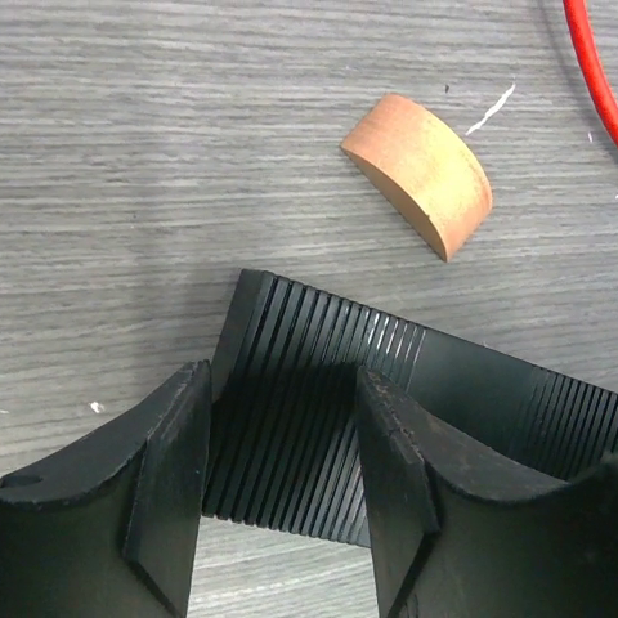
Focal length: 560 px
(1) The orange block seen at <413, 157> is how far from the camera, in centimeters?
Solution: 16.6 centimeters
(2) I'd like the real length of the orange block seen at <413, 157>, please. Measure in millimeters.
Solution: 50 millimeters
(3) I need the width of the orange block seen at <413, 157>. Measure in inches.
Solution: 1.1 inches
